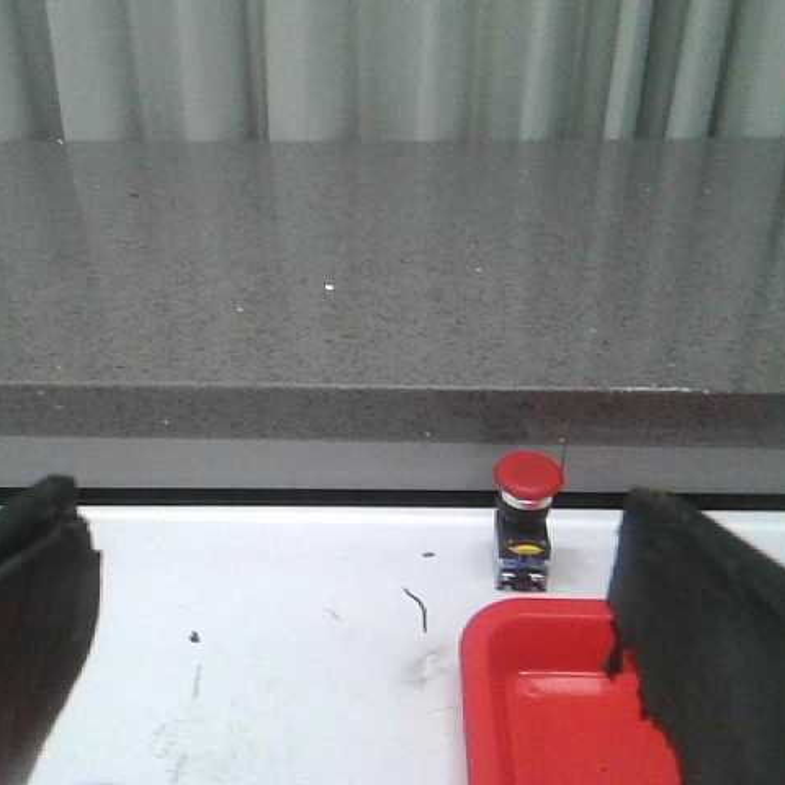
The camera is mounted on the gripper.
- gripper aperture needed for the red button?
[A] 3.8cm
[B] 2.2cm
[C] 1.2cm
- [A]
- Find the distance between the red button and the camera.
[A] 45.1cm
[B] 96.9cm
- [A]
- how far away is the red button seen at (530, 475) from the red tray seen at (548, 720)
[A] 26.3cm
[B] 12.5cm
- [B]
